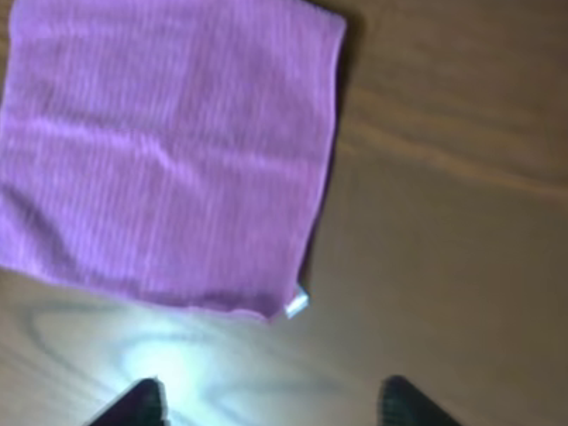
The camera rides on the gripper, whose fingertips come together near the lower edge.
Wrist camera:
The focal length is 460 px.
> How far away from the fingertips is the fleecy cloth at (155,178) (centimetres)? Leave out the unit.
32.4
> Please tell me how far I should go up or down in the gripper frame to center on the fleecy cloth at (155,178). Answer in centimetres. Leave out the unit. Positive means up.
-4.0
